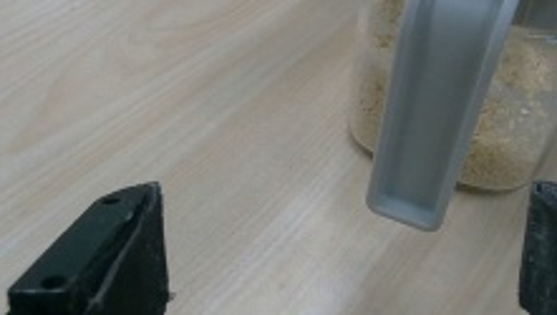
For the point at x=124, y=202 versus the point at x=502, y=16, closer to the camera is the point at x=124, y=202.
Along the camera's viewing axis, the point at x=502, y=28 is 11.3 cm out.
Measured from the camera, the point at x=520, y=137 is 16.6 cm away.
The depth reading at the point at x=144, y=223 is 8.6 cm.
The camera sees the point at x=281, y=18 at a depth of 26.3 cm.
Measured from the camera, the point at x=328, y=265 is 17.0 cm away.
